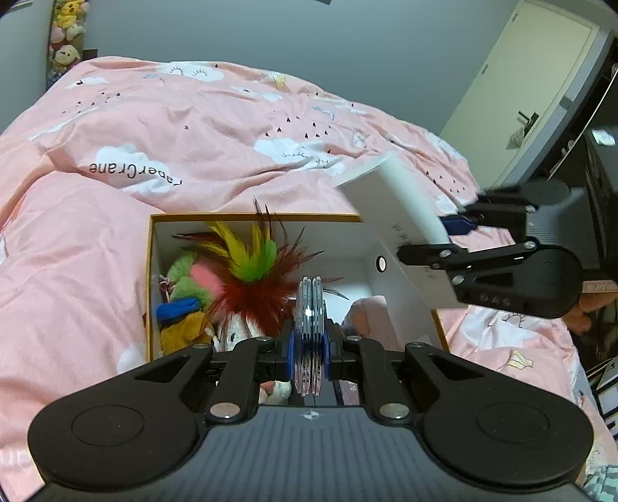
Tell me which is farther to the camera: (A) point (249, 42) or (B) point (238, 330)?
(A) point (249, 42)

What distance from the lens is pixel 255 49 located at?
153.7 cm

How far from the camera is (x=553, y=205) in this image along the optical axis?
0.536 ft

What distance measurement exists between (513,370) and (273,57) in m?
2.088

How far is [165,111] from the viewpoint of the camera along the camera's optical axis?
440 millimetres

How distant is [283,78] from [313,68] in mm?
1019

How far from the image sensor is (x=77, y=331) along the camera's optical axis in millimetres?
188

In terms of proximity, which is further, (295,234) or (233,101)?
(233,101)

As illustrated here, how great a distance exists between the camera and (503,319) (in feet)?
1.374

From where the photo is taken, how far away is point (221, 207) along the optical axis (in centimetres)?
42.8

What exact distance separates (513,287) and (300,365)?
4.93 inches

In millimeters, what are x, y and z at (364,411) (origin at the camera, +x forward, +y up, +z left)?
(61, -36, -13)

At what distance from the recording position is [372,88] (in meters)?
1.960

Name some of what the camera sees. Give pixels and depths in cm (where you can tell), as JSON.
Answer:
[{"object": "round compact mirror", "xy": [308, 332]}, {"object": "pink bedspread", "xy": [97, 239], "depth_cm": 27.4}]

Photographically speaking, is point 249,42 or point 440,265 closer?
point 440,265

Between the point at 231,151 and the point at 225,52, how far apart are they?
1596 mm

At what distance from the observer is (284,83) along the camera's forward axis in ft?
3.146

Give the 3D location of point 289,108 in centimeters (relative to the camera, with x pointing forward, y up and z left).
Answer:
(75.1, 43.3, 6.1)
